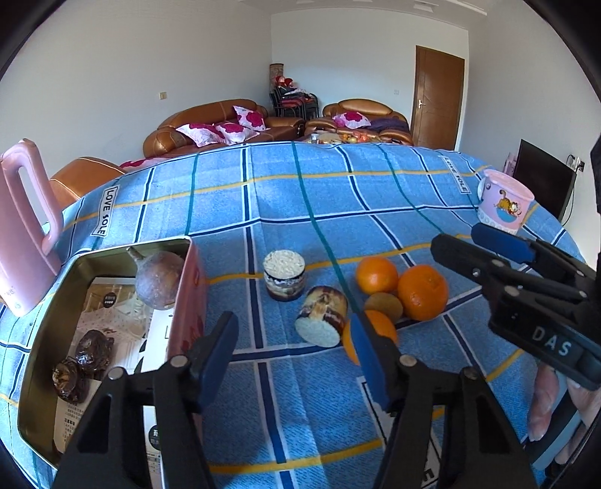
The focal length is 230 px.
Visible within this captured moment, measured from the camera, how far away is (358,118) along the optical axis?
277.6 centimetres

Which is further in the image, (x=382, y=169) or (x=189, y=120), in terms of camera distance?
(x=189, y=120)

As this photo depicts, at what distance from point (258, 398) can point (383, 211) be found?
264 mm

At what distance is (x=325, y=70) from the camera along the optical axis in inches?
118.27

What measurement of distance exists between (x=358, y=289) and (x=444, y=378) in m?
0.131

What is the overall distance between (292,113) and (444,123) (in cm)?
270.2

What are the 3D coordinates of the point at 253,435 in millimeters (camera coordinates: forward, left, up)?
(104, 24, -105)

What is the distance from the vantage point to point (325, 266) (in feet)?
0.704

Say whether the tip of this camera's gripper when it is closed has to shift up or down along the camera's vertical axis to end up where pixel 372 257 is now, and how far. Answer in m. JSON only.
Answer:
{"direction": "up", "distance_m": 0.034}

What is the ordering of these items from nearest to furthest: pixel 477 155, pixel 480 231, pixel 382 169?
pixel 480 231
pixel 382 169
pixel 477 155

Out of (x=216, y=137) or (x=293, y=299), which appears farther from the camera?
(x=216, y=137)

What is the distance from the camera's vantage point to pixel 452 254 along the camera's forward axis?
111 mm

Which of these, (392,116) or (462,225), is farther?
(392,116)

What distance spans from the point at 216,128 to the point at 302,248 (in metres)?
2.407

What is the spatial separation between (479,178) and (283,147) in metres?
0.405

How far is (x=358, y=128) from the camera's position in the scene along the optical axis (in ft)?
8.986

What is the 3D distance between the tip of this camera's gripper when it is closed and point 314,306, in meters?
0.021

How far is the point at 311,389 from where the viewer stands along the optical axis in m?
0.128

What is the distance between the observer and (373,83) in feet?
9.492

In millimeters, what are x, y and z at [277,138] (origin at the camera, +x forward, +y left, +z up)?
(2507, 194, 1424)

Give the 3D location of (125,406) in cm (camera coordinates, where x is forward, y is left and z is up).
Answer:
(4.7, 5.5, -4.8)

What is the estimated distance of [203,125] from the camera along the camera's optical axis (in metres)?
1.903

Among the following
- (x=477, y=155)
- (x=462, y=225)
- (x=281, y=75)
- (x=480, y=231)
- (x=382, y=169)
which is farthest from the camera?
(x=281, y=75)

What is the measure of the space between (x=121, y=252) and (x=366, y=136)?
7.011 feet

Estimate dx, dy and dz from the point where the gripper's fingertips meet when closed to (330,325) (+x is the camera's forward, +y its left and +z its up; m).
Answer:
(0.005, -0.023, -0.007)

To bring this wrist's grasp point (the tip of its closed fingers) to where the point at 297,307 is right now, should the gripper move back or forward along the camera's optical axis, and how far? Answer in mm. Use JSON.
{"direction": "forward", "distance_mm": 51}

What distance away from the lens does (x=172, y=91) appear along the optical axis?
186.0 centimetres
